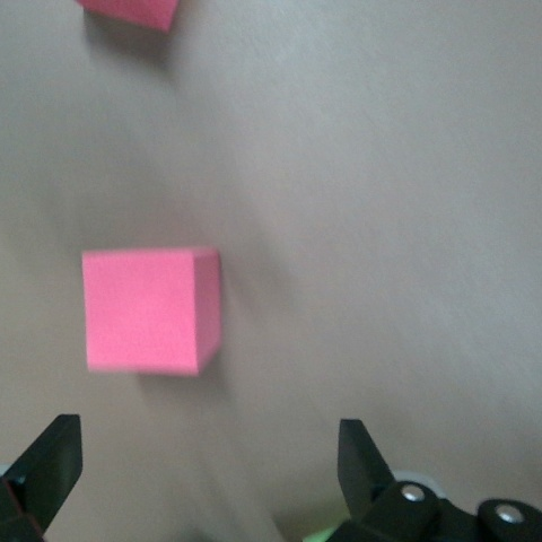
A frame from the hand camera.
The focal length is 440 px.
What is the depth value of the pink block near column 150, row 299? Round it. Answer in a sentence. The scene depth at the pink block near column 150, row 299 is 22 centimetres.
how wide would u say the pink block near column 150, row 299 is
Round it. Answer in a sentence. In reality, the pink block near column 150, row 299 is 7 centimetres wide.
